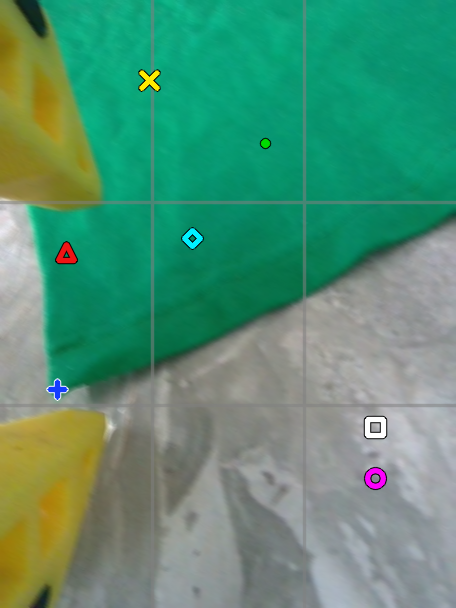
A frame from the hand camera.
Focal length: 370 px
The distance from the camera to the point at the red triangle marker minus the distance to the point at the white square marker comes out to 6.0 cm.
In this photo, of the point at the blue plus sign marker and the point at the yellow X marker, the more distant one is the point at the yellow X marker.
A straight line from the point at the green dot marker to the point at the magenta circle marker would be 11.1 cm long.
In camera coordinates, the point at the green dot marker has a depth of 13.3 cm.
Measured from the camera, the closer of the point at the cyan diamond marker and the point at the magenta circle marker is the point at the magenta circle marker.
